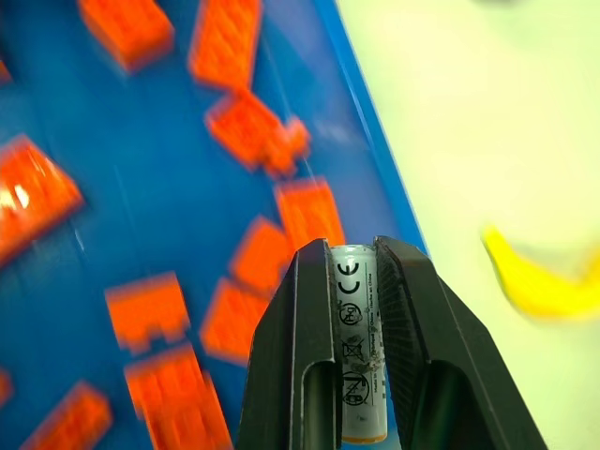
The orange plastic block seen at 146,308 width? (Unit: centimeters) Probably around 3.1 centimeters.
